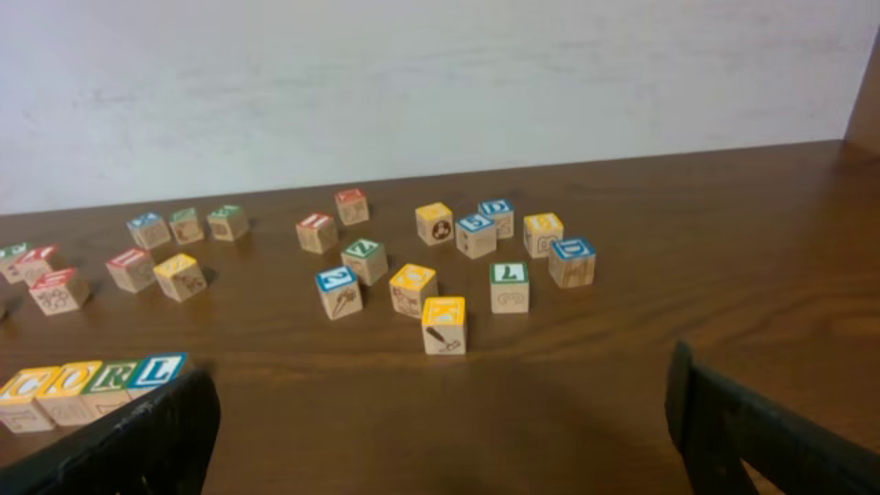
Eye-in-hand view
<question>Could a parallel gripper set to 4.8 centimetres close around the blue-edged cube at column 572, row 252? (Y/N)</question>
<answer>Y</answer>
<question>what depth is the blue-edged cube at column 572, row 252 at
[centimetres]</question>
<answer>Roughly 37.8 centimetres</answer>
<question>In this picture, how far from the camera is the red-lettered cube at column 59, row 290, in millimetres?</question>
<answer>Roughly 413 millimetres</answer>
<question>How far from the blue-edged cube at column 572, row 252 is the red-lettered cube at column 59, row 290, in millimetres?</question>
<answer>Roughly 471 millimetres</answer>
